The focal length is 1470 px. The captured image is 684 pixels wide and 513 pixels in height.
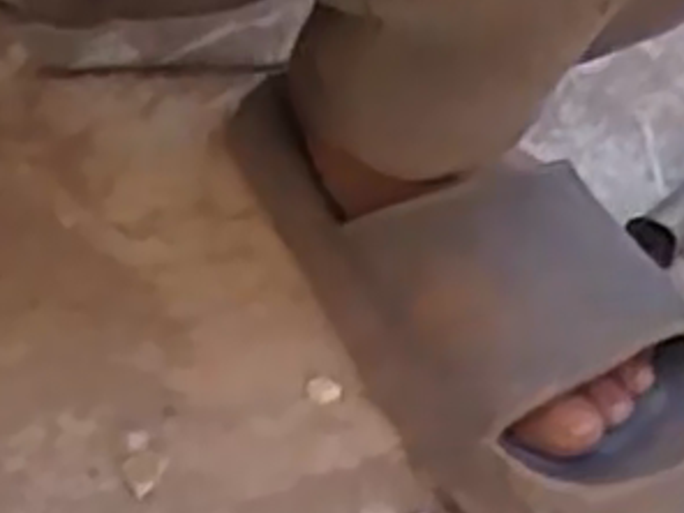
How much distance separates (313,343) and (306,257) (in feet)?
0.126

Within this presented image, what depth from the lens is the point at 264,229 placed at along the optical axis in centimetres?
66.8

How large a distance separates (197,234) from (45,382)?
0.358ft

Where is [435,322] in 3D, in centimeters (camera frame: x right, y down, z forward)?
(3.5, 2.5, 57.0)

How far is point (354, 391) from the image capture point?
60.6 centimetres

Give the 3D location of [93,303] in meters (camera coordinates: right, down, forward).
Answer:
(-0.108, 0.021, 0.633)

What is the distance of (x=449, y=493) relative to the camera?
1.811 ft

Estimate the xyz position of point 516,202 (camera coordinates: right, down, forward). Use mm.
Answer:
(68, -21, 591)

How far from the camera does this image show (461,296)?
1.868ft

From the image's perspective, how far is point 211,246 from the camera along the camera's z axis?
66.4cm

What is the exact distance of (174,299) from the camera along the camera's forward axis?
639 mm

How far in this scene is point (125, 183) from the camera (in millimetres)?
689

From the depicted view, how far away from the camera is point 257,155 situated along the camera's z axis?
2.243ft

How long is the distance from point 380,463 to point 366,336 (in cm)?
5.1

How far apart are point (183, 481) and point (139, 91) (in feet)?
0.783

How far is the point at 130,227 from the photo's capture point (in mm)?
669

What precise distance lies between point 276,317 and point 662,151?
0.206 metres
